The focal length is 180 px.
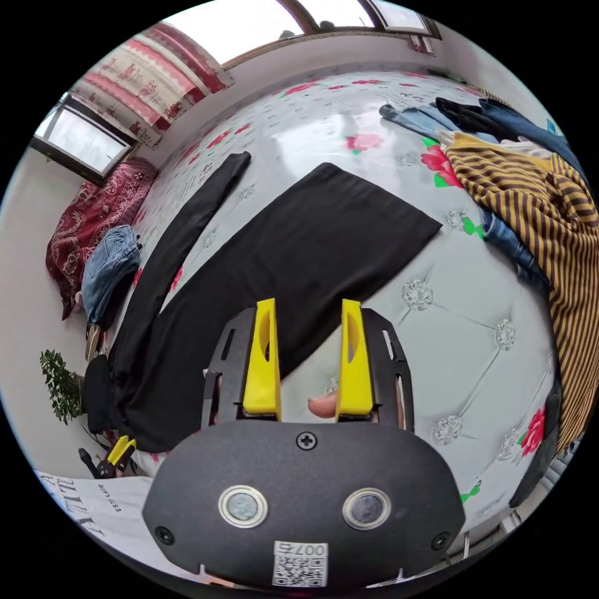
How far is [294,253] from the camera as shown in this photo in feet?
0.783

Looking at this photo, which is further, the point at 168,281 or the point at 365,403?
the point at 168,281

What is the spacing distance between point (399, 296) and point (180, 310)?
1.259 feet

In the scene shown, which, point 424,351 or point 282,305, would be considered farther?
point 282,305

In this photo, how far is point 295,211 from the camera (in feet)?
0.849

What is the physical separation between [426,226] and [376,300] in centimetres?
12.5

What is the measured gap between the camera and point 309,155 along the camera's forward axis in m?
0.292

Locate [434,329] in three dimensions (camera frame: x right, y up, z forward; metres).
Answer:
(0.142, -0.025, 0.155)

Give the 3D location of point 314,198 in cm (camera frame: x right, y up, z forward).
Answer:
(2.2, 17.3, 25.2)

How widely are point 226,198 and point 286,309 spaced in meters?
0.335

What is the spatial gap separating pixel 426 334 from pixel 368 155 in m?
0.320

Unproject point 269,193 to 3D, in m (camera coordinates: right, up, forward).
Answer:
(-0.062, 0.219, 0.298)

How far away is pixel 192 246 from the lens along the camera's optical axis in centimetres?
36.1

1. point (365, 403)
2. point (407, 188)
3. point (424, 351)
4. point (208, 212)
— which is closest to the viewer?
point (365, 403)

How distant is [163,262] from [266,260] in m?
0.366

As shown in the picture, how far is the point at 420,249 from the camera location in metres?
0.178

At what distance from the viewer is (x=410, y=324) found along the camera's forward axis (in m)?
0.166

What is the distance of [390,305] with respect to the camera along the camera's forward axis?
179mm

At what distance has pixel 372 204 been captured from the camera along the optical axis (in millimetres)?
214

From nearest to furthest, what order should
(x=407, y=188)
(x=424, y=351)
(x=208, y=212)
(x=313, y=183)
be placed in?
(x=424, y=351)
(x=407, y=188)
(x=313, y=183)
(x=208, y=212)

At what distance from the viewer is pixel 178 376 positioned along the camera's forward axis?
276mm

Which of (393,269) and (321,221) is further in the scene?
(321,221)

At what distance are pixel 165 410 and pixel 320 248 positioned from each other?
1.460ft
